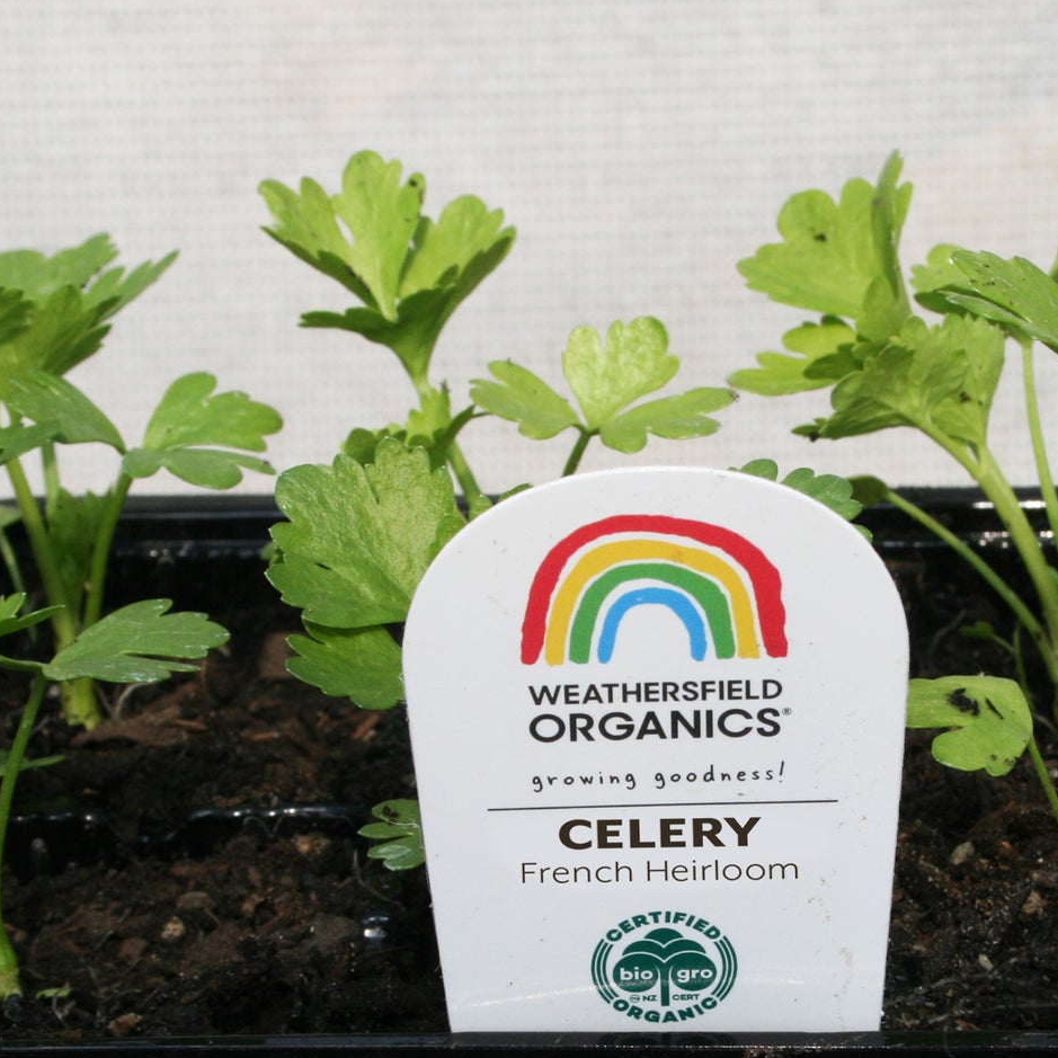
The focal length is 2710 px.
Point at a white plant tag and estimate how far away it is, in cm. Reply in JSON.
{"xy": [659, 756], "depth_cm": 25.7}
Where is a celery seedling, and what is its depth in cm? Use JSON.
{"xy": [945, 384], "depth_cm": 31.4}
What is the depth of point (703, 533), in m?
0.249
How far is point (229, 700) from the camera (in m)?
0.361
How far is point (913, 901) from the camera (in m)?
0.302
